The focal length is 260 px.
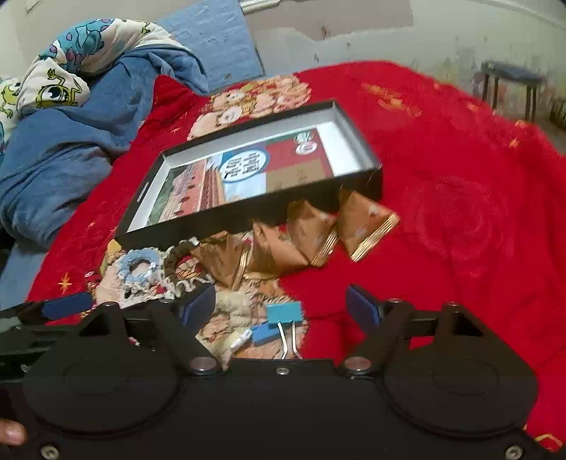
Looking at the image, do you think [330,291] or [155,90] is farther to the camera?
[155,90]

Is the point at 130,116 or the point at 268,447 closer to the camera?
the point at 268,447

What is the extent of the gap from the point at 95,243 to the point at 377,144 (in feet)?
1.468

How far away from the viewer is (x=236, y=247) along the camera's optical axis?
23.2 cm

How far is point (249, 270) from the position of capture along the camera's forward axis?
23.5cm

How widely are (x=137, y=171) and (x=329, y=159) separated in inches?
15.64

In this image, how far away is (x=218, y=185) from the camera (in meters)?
0.351

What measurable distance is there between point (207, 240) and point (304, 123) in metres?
0.269

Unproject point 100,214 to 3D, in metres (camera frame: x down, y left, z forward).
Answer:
(-0.015, 0.332, 0.402)

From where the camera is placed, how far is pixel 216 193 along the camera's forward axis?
340 mm

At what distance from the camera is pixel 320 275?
21.6cm

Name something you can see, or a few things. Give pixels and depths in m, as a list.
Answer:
- packets (311, 237): 0.220 m
- binder clip (283, 312): 0.188 m

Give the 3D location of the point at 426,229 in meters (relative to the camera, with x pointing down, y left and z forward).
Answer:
(0.006, -0.132, 0.214)

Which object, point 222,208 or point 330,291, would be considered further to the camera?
point 222,208

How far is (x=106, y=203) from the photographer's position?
42.3 cm

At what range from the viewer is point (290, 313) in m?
0.187

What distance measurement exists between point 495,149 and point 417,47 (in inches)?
38.07

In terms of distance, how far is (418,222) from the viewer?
22.2 cm
